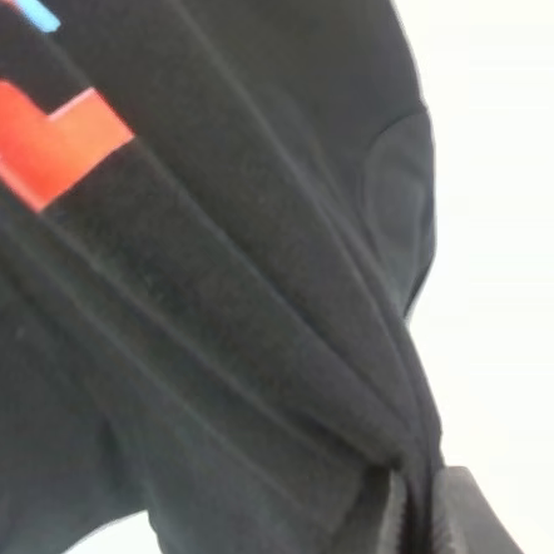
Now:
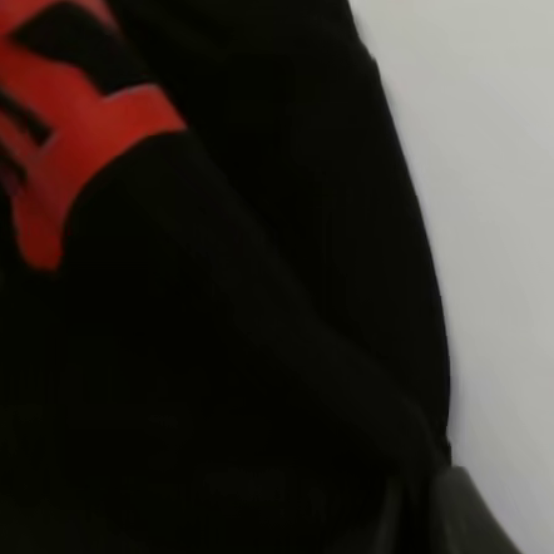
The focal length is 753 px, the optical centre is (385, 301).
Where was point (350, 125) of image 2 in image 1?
out of view
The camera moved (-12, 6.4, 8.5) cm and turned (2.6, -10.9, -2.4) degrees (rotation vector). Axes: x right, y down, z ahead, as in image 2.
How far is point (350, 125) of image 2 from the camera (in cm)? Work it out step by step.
Same point in image 1: out of view, so can't triangulate
Estimated depth ≈ 20.7 cm
